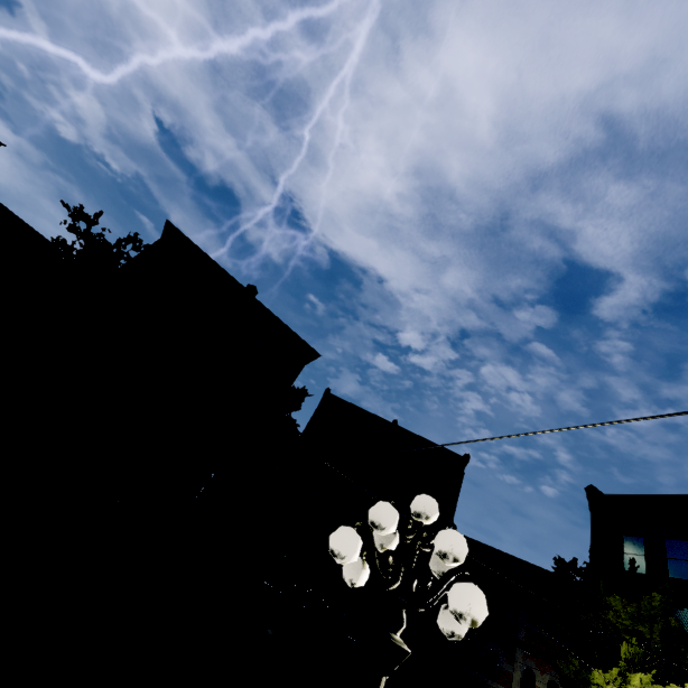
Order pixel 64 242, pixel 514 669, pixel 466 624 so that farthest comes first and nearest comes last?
pixel 514 669 > pixel 64 242 > pixel 466 624

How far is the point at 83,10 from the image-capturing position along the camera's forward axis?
75613 millimetres

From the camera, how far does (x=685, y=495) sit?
58.9 feet

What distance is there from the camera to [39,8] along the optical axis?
2845 inches

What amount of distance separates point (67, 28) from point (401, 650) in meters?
115

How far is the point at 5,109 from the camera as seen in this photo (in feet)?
237

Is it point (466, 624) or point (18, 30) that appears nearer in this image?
point (466, 624)

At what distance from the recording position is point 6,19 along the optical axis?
2764 inches

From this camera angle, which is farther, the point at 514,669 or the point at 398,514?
the point at 514,669

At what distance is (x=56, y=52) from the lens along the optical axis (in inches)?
2953

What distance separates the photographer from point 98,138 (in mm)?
80207

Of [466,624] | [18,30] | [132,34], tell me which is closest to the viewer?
[466,624]

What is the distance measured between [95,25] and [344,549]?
377 feet

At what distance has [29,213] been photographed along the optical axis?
245ft

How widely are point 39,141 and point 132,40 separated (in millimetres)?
30569

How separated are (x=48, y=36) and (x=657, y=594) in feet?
389

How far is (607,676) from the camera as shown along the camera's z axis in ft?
40.7

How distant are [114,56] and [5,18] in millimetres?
18012

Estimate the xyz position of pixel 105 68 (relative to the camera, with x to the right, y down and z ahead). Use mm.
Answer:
(-52304, -60239, 79221)

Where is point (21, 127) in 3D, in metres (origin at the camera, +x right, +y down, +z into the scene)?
(-65.89, -44.16, 73.60)

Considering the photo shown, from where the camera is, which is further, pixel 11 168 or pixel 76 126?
pixel 76 126

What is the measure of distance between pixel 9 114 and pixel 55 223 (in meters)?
21.5

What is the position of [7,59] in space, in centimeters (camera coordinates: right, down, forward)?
(-6664, -5604, 7133)
